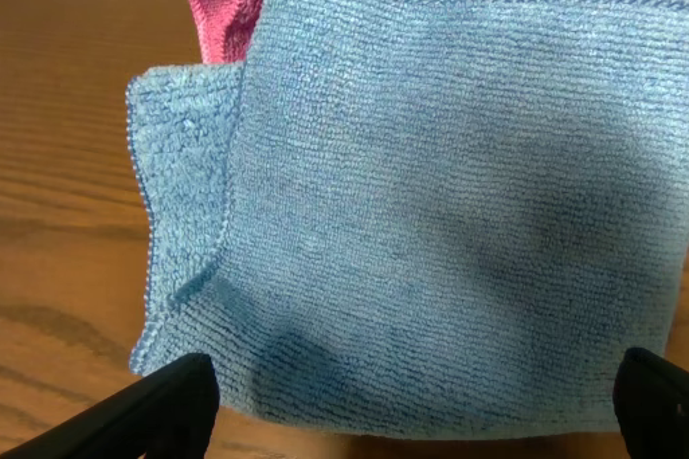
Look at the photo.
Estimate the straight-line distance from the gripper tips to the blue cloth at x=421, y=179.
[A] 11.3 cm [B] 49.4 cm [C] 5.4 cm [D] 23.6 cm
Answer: C
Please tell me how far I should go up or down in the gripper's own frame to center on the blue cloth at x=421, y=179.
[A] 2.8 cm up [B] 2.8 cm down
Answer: A
